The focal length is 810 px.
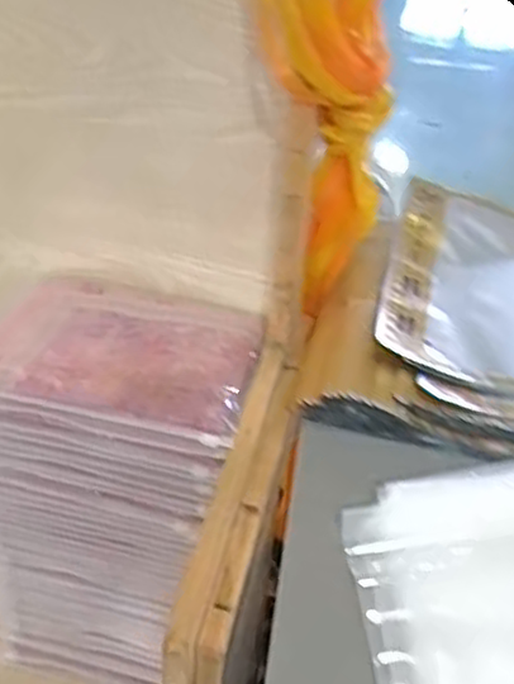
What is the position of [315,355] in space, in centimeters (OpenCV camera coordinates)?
(4.7, 1.0, 64.7)

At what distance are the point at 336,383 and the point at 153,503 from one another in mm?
177

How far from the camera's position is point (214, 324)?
2.243 ft

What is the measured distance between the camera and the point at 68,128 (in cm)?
63.1

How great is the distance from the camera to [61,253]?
72.4cm

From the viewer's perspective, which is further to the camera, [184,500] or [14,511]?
[14,511]

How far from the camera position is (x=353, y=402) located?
0.591 m

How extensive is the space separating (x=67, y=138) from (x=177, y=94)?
0.107m

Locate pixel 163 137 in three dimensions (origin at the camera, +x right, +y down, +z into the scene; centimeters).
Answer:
(-7.2, -15.8, 61.5)

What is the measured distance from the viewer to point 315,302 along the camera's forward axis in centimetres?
69.2

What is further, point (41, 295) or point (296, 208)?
point (41, 295)

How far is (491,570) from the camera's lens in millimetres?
513

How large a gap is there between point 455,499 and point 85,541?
13.22 inches

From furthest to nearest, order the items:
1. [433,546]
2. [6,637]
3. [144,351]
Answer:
[6,637], [144,351], [433,546]

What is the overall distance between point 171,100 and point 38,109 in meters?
0.112

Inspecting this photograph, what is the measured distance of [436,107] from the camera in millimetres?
2791

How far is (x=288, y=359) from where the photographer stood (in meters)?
0.674

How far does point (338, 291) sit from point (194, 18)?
0.828 feet

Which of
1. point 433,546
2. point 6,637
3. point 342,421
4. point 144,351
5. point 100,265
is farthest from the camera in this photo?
point 6,637

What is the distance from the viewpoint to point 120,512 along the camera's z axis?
2.218 ft

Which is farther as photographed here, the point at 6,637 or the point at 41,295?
the point at 6,637

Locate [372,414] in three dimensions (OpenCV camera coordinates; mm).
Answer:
(85, 53, 591)

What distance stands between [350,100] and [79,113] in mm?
223
